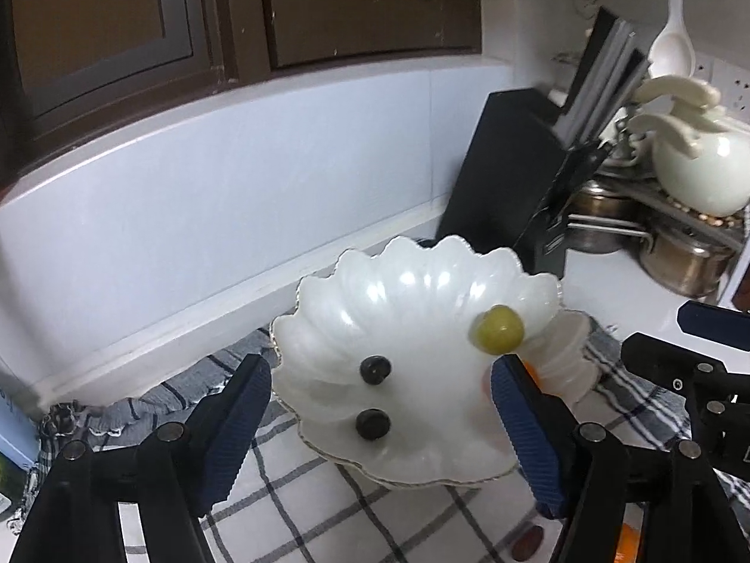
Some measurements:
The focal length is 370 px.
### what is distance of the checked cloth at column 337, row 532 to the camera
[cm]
Roughly 22.3 cm.

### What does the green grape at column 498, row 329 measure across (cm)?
Around 4.9 cm across.

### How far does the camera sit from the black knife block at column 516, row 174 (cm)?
Roughly 34.7 cm from the viewpoint.

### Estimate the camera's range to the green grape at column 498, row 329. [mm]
326 mm from the camera.

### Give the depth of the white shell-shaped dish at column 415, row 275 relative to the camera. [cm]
It's 41.1 cm away.

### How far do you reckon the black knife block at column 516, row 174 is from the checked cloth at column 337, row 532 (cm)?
About 36.3 cm.

